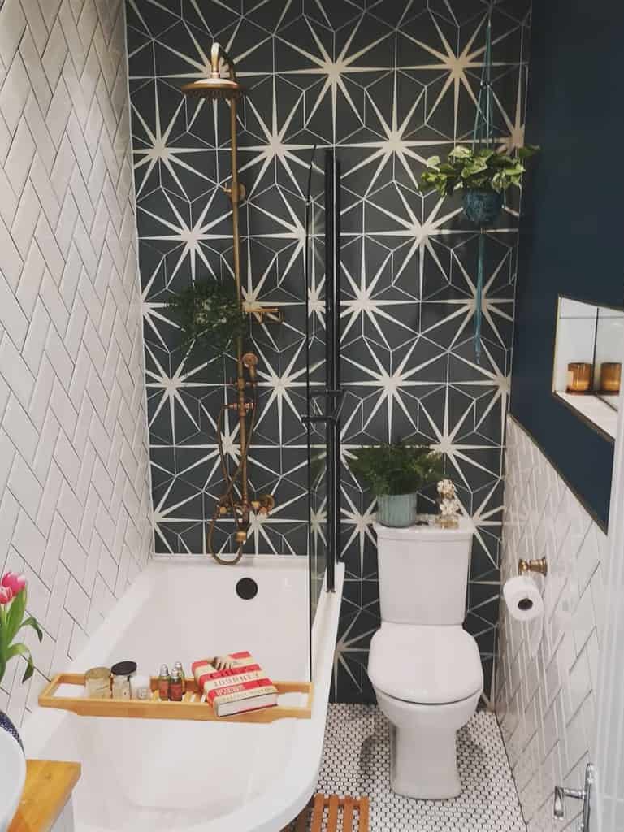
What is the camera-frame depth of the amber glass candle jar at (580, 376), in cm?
244.5
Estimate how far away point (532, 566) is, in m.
2.451
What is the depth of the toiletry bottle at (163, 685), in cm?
242.6
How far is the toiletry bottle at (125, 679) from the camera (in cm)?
238.1
